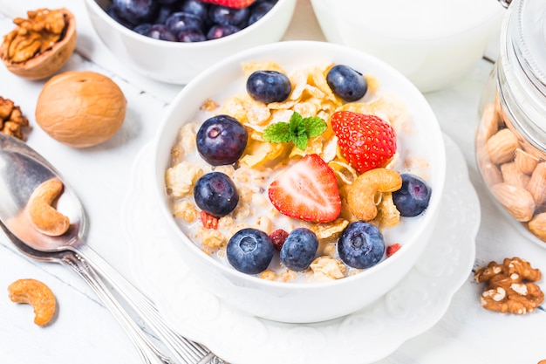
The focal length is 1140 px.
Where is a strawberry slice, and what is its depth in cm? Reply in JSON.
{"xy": [307, 191], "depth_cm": 46.3}
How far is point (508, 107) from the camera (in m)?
0.499
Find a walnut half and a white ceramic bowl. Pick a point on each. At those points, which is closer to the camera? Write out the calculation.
Walnut half: at (510, 286), depth ≈ 51.3 cm
White ceramic bowl: at (299, 292), depth ≈ 44.6 cm
Depths: 44.6 < 51.3
Closer: white ceramic bowl
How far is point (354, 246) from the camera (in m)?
0.452
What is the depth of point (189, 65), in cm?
56.0
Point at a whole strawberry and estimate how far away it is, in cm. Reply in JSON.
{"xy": [364, 140], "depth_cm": 46.7}
